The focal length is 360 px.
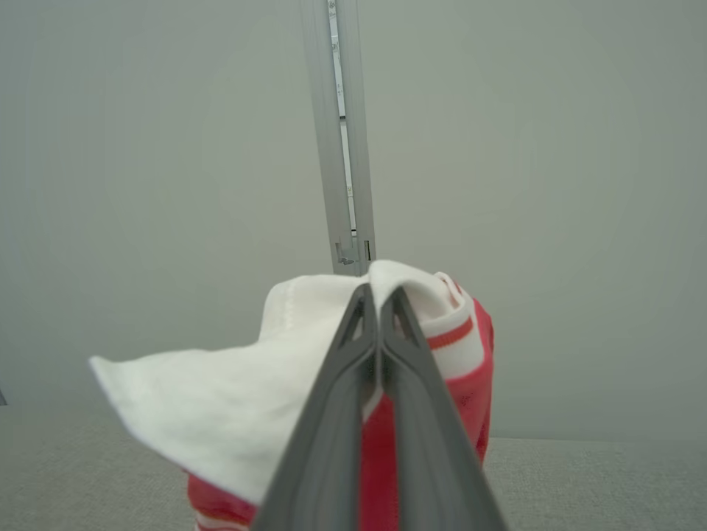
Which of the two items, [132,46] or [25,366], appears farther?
[25,366]

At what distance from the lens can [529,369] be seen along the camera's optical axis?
23.32 inches

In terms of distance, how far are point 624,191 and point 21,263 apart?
107.0cm

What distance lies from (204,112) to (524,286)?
0.57 metres

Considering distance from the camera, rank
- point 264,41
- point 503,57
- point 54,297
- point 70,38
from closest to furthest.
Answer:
point 503,57, point 264,41, point 70,38, point 54,297

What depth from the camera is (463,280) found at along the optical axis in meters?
0.57

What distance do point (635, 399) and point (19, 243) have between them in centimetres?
114.8

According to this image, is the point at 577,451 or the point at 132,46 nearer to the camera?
the point at 577,451

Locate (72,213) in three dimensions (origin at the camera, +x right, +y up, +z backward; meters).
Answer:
(-0.529, 0.098, -0.692)

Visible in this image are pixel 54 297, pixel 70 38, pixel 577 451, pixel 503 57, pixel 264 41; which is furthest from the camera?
pixel 54 297

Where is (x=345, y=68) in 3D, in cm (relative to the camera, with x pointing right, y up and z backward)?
(-1.0, 27.4, -50.5)

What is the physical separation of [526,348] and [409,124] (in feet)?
1.31

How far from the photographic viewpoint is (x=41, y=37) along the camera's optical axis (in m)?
0.59

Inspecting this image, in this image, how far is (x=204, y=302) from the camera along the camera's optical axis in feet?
2.28

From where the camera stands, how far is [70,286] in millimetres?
753

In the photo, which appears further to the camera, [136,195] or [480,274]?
[136,195]

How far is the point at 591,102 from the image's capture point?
45.3cm

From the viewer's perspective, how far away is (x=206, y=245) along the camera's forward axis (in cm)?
65.2

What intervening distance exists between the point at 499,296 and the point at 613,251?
0.560 ft

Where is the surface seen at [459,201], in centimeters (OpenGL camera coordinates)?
(16.0, 9.5, -53.6)

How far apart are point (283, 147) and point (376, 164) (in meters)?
0.15

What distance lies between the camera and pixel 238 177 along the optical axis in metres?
0.60

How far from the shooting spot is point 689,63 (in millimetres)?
413
